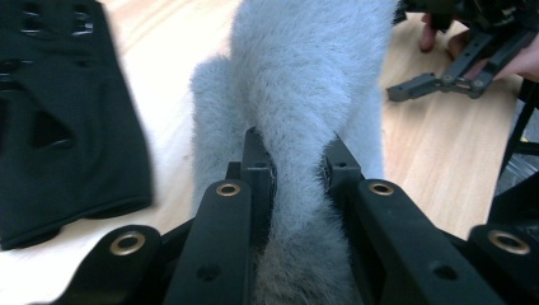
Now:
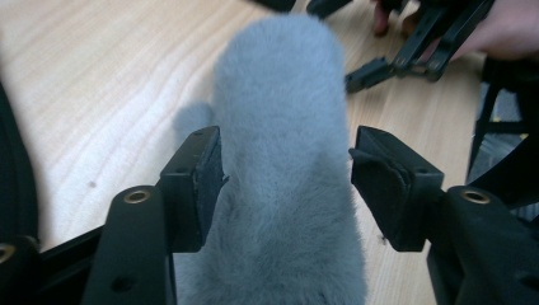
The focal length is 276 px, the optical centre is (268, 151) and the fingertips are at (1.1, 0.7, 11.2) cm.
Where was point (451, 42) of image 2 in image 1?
[497, 65]
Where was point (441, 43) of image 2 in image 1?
[488, 65]
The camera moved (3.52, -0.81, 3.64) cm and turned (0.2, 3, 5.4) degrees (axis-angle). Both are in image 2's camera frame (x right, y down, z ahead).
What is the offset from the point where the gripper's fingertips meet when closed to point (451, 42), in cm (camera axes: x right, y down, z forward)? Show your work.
Match in image 1: (497, 65)
Lens distortion: small
Without the rotation = (497, 65) rotated by (-0.2, -3, -5.4) degrees = (465, 50)
Shift in x = 465 - 451 = 14 px
Pixels from centre = 465 - 268 = 197 px
Depth = (focal length × move right - pixels from centre × move ahead) / shift = (276 × 3.52 - 197 × 3.64) / 14 = (971.52 - 717.08) / 14 = 254.44 / 14 = 18.2 cm
Right of the camera ≈ 12.3 cm
Down from the camera ≈ -7.3 cm
From the fingertips = (right, down, depth) - fingertips = (12.3, -7.3, 18.2) - (1.1, 0.7, 11.2) = (11.2, -8.0, 7.0) cm
Is that point where the fingertips would close? no
